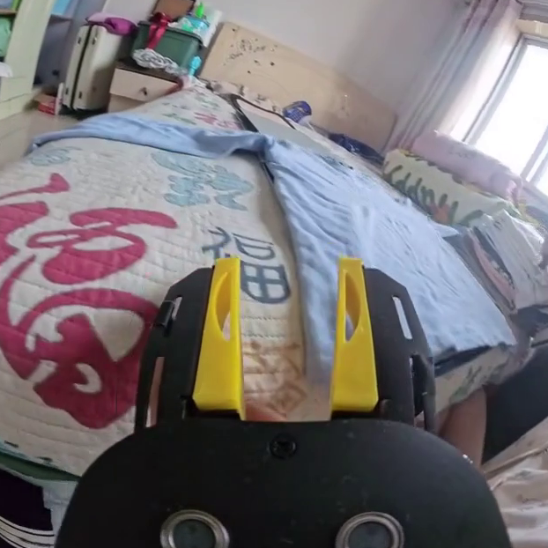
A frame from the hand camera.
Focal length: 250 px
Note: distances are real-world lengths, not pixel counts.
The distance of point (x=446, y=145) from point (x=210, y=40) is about 2.03m.
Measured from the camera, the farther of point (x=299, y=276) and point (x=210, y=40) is point (x=210, y=40).
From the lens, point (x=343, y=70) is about 1.83m away.
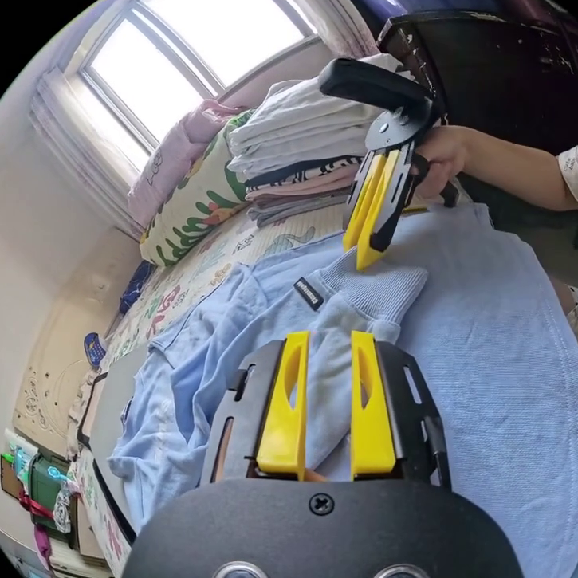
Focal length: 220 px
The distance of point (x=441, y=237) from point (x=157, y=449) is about 0.50m.
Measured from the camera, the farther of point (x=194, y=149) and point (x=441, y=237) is point (x=194, y=149).
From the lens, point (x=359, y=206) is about 0.23m away.
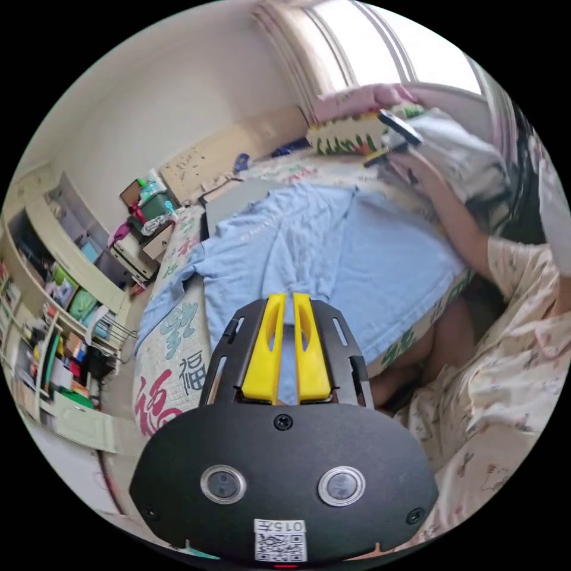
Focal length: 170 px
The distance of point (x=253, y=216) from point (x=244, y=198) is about 0.38m.
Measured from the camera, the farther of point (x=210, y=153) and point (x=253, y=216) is point (x=210, y=153).
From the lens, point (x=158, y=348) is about 0.39m away.
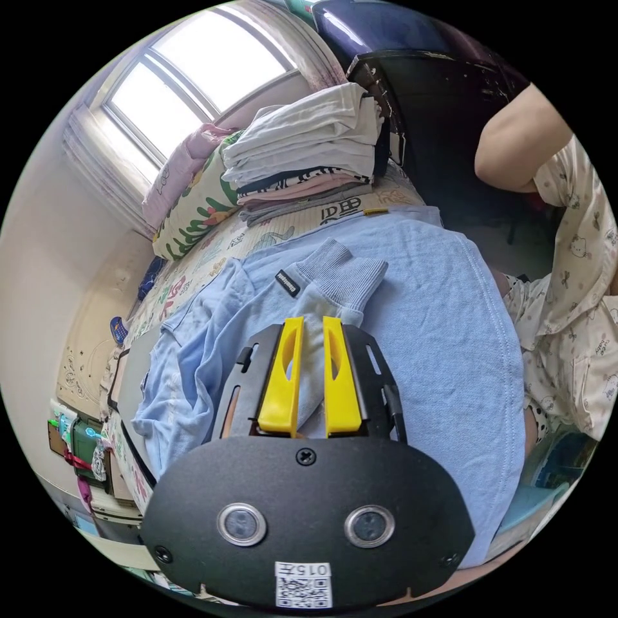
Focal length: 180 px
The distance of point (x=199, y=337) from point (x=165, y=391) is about 0.21m.
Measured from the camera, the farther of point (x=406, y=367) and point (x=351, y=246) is point (x=351, y=246).
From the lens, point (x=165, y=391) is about 0.30m away.
